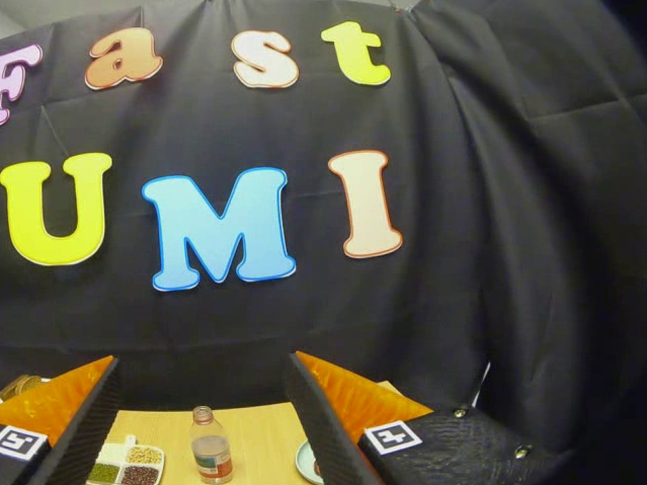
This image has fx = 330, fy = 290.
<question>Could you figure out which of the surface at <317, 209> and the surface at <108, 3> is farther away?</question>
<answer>The surface at <108, 3>.</answer>
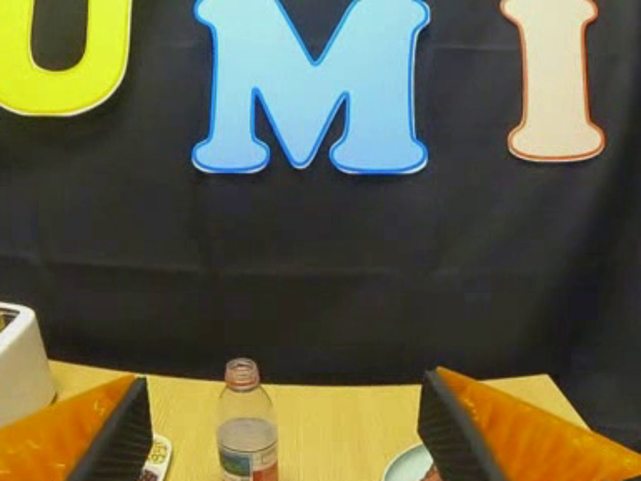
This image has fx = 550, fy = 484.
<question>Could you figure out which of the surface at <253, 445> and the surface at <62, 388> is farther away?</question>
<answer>The surface at <62, 388>.</answer>
